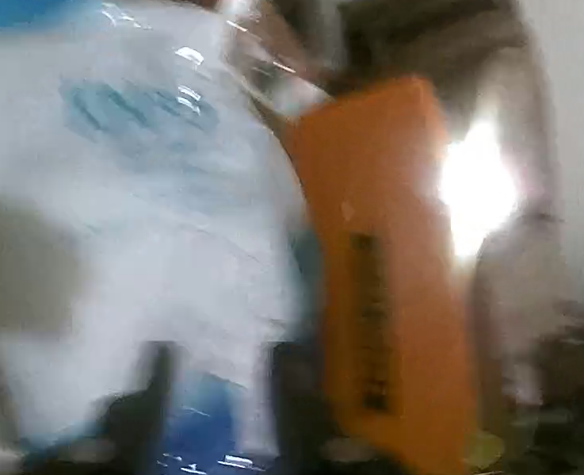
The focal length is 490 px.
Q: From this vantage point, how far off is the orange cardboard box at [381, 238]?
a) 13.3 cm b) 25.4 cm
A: b) 25.4 cm
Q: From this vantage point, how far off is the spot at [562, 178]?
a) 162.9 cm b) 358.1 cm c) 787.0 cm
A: a) 162.9 cm
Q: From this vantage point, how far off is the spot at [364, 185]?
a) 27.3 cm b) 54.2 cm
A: a) 27.3 cm
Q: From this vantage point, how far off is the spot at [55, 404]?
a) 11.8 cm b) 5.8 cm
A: a) 11.8 cm
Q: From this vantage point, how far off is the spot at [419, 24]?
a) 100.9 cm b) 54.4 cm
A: a) 100.9 cm
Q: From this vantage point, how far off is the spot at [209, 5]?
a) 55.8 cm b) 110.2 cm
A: a) 55.8 cm
